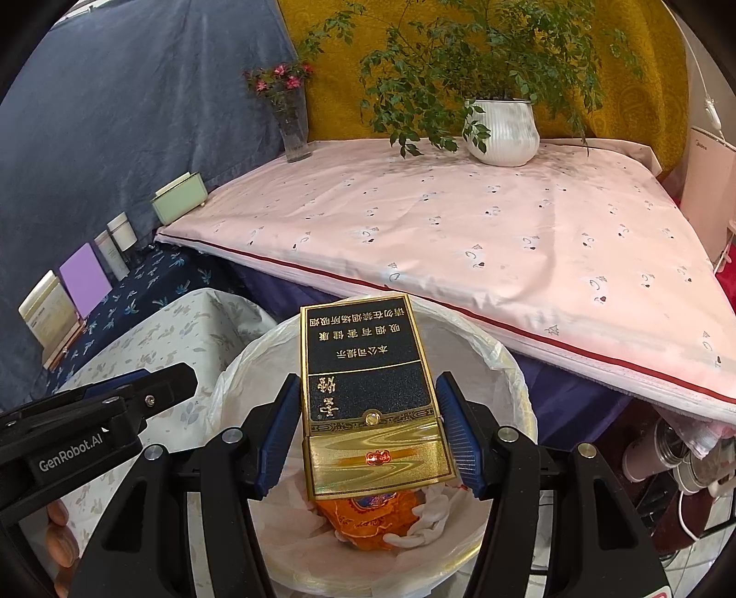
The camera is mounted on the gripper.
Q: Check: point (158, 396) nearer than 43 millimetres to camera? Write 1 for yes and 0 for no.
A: 0
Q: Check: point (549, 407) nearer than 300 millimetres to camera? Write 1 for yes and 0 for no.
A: 0
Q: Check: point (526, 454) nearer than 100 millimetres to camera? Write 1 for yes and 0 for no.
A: 1
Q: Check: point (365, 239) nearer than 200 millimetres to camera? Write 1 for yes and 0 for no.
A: 0
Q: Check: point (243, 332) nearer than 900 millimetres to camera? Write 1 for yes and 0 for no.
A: 1
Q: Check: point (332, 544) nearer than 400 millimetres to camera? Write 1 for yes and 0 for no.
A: 1
